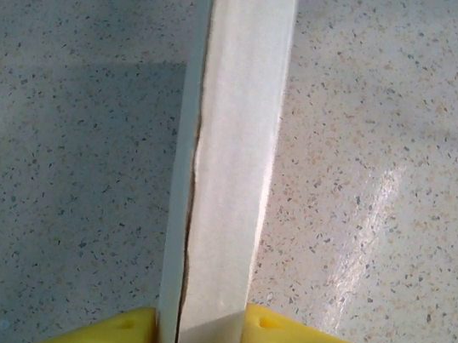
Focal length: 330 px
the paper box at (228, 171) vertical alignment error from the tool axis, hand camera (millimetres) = 46 up
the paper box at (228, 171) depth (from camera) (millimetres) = 72
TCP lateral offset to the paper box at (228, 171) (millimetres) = 7 right
